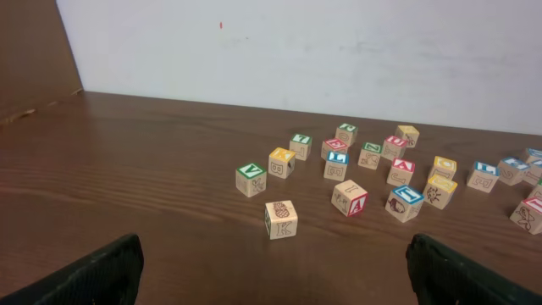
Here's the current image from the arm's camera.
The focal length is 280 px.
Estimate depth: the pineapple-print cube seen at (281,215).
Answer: ~0.296 m
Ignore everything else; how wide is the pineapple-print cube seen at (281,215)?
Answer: ~0.034 m
